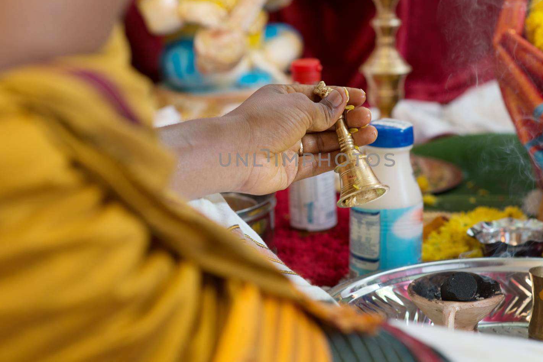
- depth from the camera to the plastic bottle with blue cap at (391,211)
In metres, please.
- Estimated at 1.09 m.
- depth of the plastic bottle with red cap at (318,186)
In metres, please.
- Estimated at 1.27 m.
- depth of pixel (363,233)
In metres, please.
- Estimated at 1.11 m.
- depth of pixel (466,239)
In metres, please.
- Estimated at 1.19 m.
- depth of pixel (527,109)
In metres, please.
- Estimated at 1.30 m.
